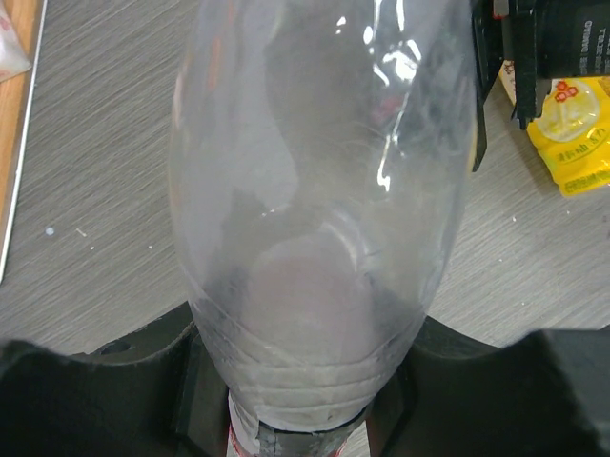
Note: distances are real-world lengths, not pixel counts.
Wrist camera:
Pixel <153, 358> lies at a distance from pixel <483, 312> of about 338 mm.
The depth of pixel <161, 56> is 342 mm.
By my estimate, pixel <153, 358> is 63 mm from the camera.
